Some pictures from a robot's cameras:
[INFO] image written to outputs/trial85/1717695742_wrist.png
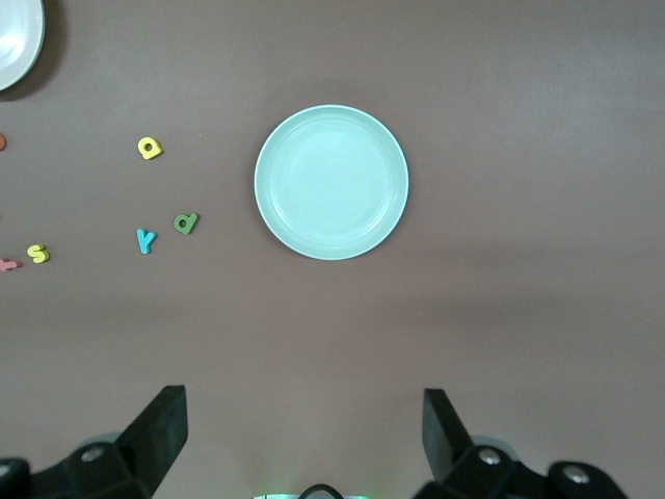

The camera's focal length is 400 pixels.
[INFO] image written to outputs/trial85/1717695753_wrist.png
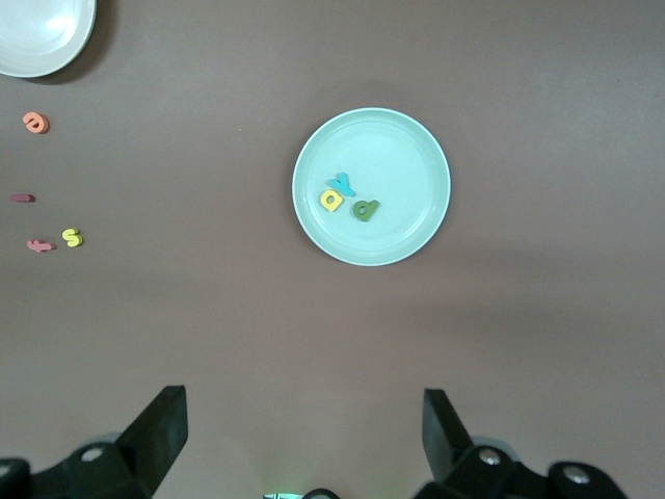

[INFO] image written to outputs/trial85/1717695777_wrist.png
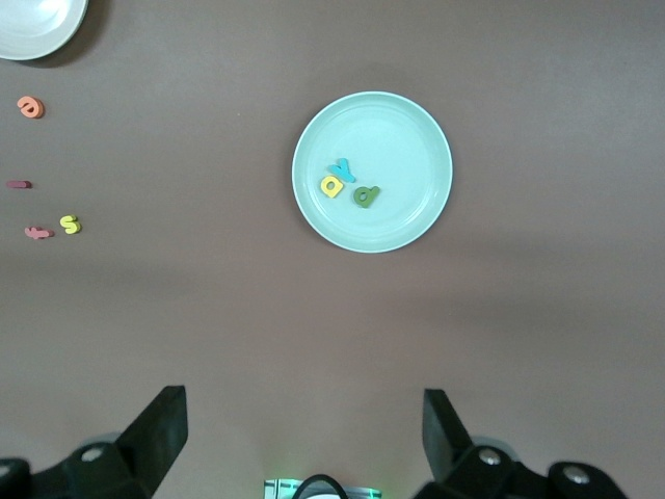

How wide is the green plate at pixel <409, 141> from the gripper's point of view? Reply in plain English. The physical width of the green plate at pixel <409, 141> comes out to 7.8 in.
